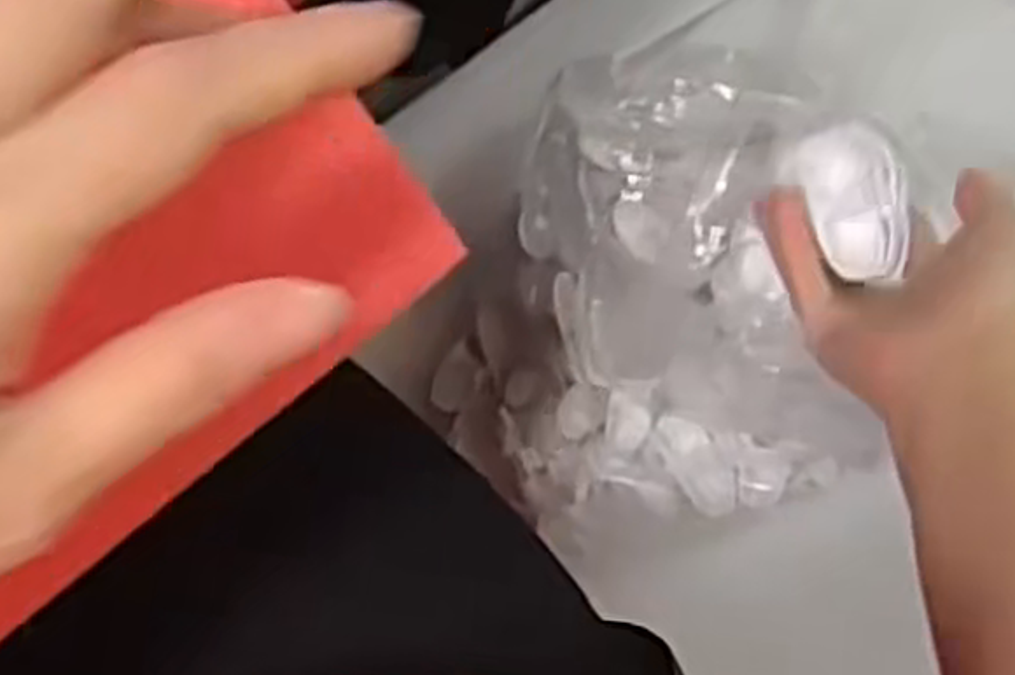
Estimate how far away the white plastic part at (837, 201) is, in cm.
51.8
